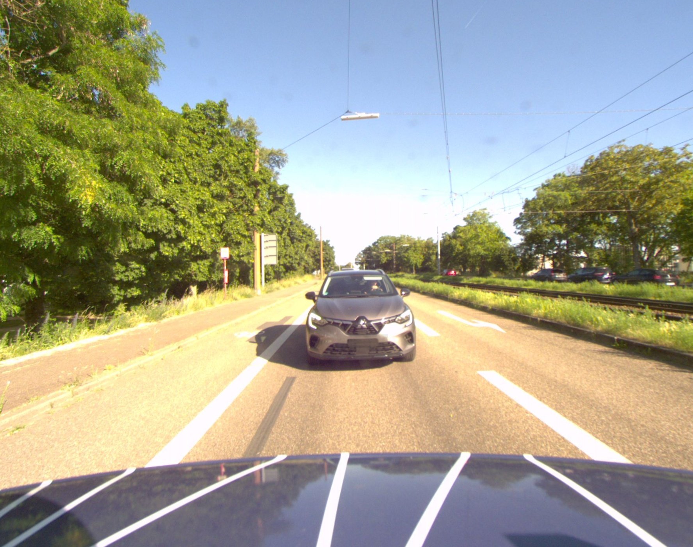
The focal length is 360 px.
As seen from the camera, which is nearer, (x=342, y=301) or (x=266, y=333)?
(x=342, y=301)

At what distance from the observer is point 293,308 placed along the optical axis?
17.0 meters

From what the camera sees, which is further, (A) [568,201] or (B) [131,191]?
(A) [568,201]

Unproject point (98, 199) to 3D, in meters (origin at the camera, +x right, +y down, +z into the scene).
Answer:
(-3.96, -1.17, 5.67)

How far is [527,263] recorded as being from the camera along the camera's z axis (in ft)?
179

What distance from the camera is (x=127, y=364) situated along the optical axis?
6733 millimetres

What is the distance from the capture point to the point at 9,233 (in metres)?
6.36

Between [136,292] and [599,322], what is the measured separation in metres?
14.3

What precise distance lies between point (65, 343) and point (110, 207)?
385 cm

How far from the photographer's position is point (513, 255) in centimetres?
6105

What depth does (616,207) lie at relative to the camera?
1367 inches

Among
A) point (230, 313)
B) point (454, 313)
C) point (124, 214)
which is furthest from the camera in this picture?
point (230, 313)

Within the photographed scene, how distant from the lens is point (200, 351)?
8.16 metres

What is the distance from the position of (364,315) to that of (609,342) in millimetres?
5017

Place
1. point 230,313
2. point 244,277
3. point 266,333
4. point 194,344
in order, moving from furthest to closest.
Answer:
1. point 244,277
2. point 230,313
3. point 266,333
4. point 194,344

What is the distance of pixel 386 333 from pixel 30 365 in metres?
6.87

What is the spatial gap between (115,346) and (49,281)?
106 inches

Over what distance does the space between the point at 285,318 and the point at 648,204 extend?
37242mm

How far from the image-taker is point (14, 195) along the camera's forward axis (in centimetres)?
624

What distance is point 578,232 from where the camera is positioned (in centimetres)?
4222

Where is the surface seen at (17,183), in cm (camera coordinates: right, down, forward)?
(-509, -139, 552)

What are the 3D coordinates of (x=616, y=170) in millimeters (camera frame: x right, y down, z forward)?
(24338, -9297, 32219)
